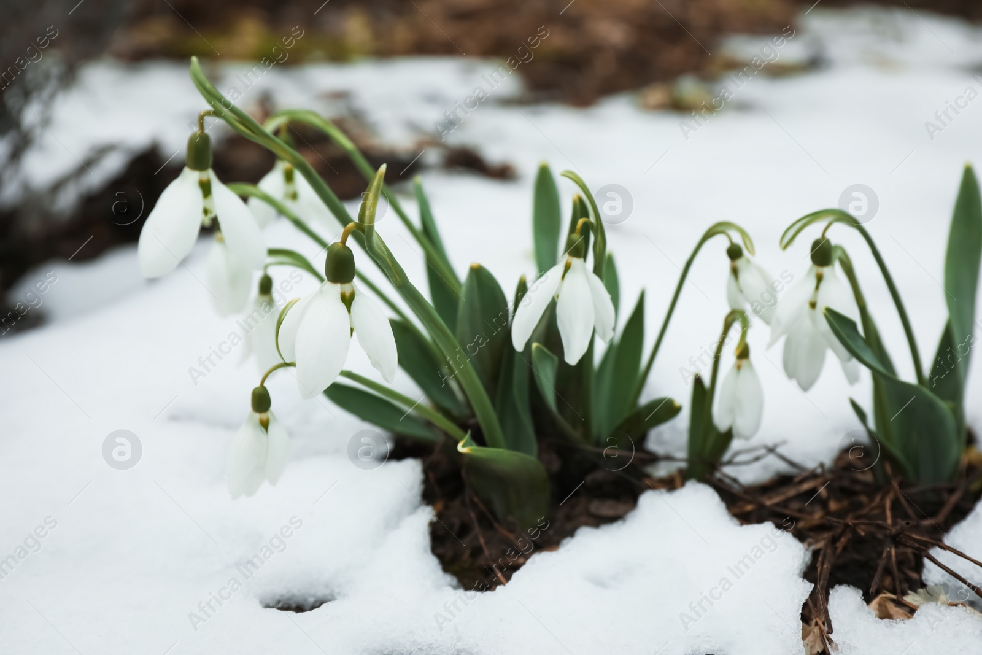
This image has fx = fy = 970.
### Estimate depth: the white flower bell at (336, 328). [inches] Leave out the unit.
7.0

### Checking: how far is the narrow green leaf at (483, 325) from my camera right now? [inches] Leave out the unit.
9.1

### How far are the white flower bell at (336, 328) and the green leaf at (913, 412) from each other? [inches] Leave out the unit.
5.6

### Tell me the distance from the viewpoint to the green leaf at (913, 412). [inches] Leave out the unit.
9.1

### The white snowdrop petal at (322, 342) vs the spot at pixel (80, 346): is the first one farther from the camera?
no

### Distance of the spot at pixel (576, 495) from the lens? [inches] Leave out the unit.
10.1

### Q: distance between the narrow green leaf at (483, 325) and the white snowdrop petal at (322, 342)? [inches] Leave out the unit.
2.5

